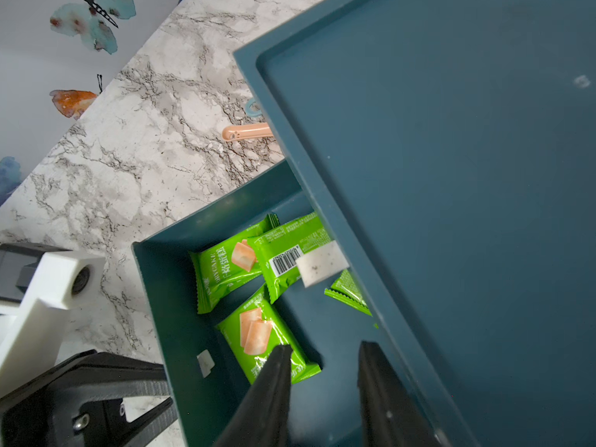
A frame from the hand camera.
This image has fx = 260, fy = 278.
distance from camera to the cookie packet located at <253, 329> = 8 inches
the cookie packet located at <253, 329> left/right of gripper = left
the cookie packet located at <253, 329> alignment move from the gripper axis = left by 2 inches, then down by 3 inches
